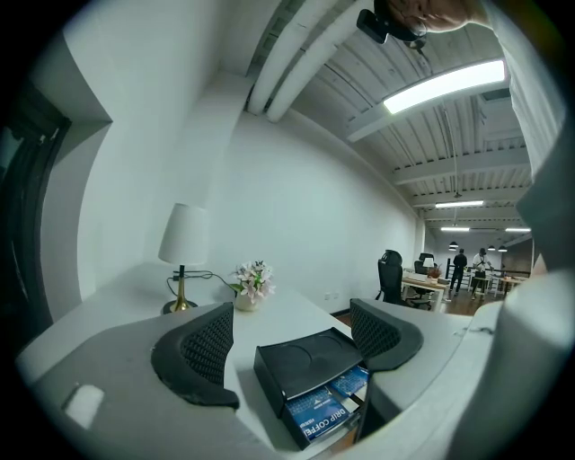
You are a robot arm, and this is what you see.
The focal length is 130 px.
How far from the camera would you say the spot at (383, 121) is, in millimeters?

1140

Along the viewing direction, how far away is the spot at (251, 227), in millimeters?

1187

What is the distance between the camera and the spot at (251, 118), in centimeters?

112.7

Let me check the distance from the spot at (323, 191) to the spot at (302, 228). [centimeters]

53.0

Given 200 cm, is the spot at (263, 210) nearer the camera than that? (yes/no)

yes

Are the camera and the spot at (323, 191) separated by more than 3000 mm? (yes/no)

no

